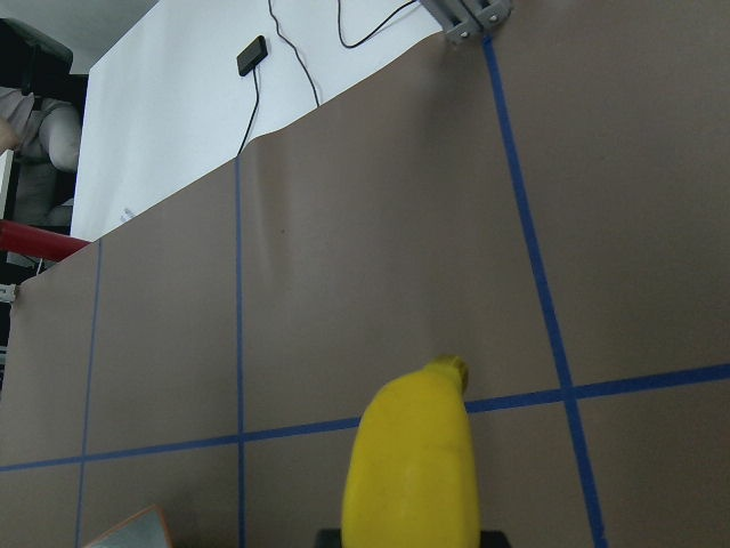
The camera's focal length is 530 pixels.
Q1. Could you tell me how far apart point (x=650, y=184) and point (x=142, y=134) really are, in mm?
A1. 1126

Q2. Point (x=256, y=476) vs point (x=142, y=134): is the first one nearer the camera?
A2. yep

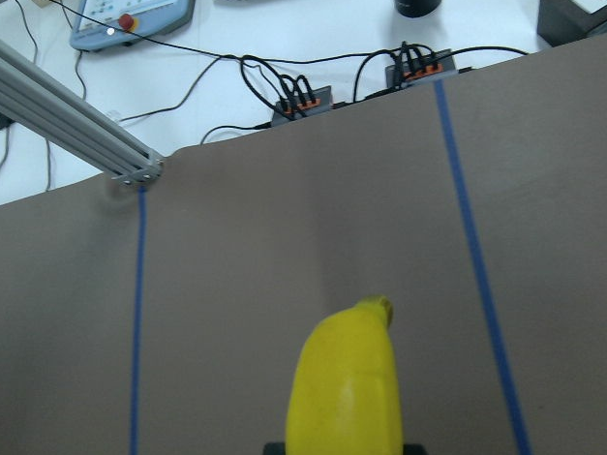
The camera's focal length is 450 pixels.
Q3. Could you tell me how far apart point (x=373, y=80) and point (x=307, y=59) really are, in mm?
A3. 129

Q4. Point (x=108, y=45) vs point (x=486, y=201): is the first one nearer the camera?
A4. nope

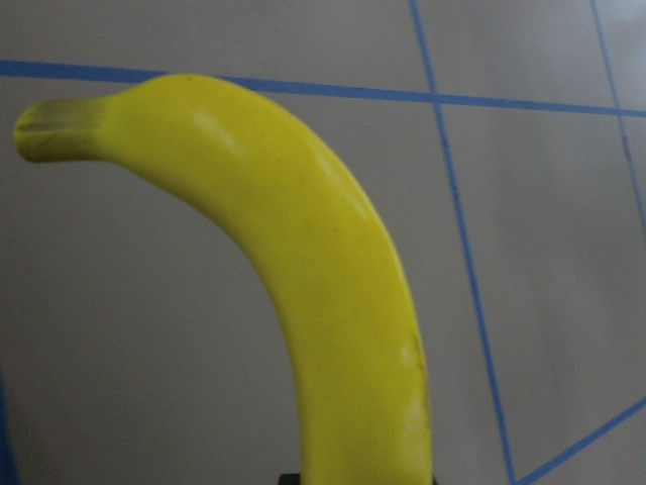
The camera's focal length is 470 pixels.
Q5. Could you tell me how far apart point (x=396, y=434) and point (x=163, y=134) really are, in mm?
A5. 92

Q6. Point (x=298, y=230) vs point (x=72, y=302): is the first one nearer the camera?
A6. yep

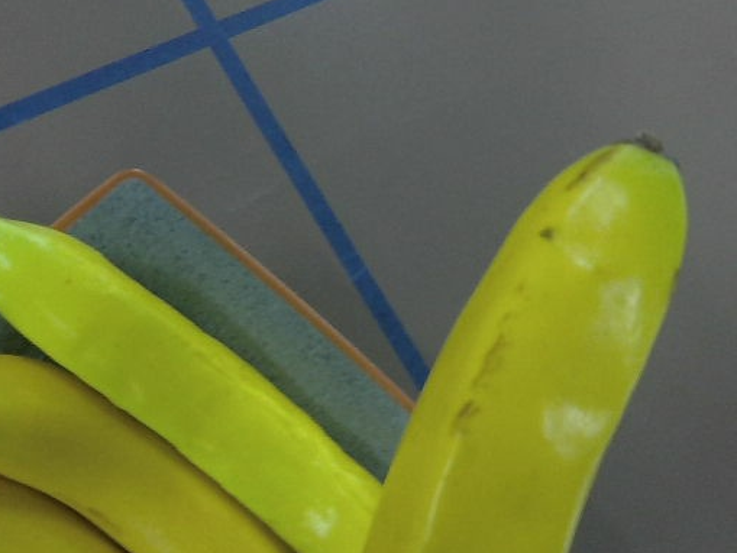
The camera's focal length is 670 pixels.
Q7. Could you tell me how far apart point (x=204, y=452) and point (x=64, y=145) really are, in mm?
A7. 162

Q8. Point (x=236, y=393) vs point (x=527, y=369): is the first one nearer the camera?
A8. nope

